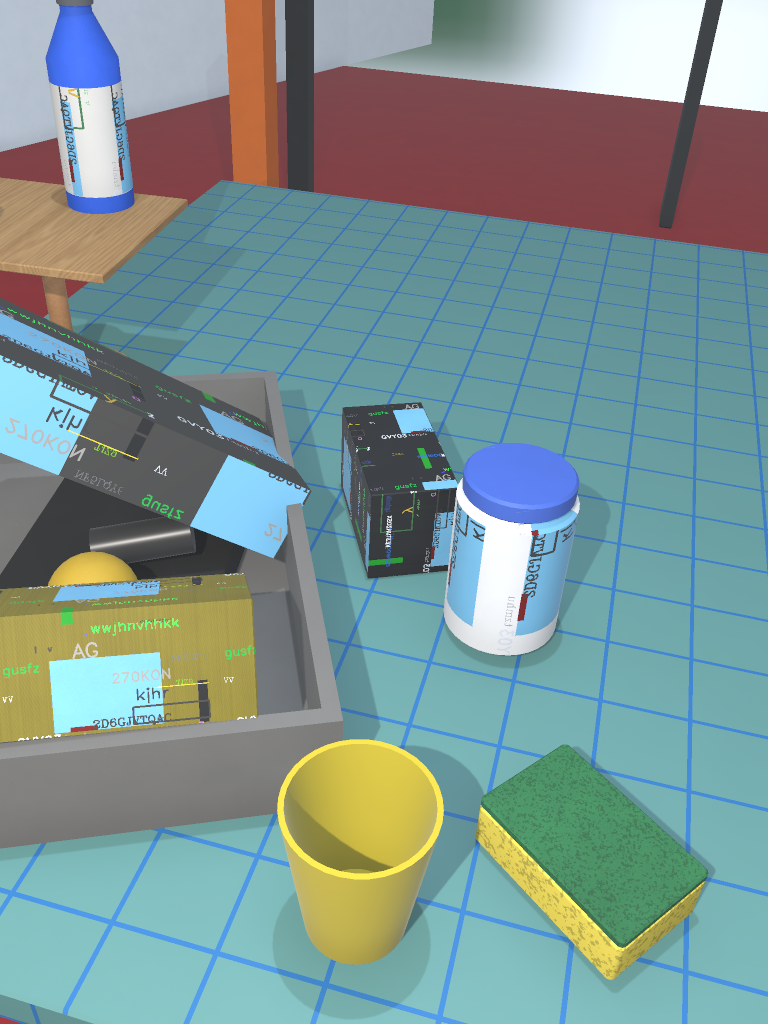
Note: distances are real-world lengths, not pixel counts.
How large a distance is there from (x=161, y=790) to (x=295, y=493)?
0.232 metres

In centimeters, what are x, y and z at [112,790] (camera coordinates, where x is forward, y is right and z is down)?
(53.2, -14.9, 15.3)

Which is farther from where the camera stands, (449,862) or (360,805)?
(449,862)

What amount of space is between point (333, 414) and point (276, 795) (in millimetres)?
455

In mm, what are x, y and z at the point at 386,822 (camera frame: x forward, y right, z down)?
(516, 1, 165)

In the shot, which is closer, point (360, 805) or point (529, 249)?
point (360, 805)

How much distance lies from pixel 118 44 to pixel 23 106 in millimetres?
477

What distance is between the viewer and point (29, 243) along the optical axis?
82.3cm

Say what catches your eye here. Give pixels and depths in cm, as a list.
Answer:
- box (397, 489): 70.2 cm
- jar (510, 547): 61.8 cm

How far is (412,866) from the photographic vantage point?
0.441 m

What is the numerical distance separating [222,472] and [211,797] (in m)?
0.220

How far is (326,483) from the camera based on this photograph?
2.762ft

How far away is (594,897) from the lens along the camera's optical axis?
49.4cm

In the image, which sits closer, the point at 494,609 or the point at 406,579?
the point at 494,609

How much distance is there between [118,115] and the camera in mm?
851

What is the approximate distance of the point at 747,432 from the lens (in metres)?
0.941

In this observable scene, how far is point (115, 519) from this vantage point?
740 mm

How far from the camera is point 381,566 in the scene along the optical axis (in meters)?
0.737
